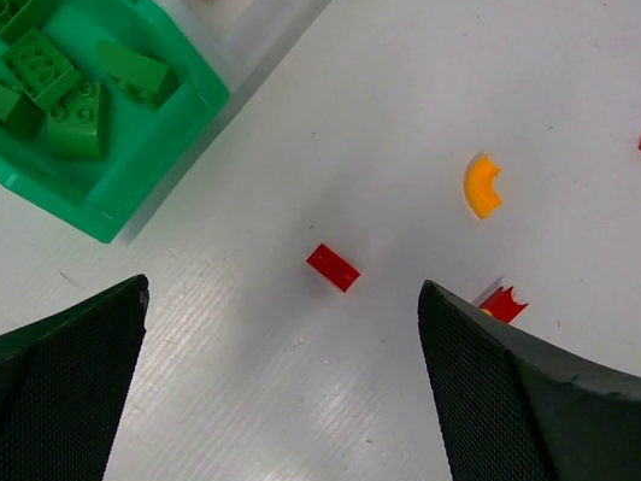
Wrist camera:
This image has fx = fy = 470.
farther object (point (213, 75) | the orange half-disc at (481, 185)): the orange half-disc at (481, 185)
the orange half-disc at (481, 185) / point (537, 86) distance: 3.5 inches
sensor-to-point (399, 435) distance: 12.1 inches
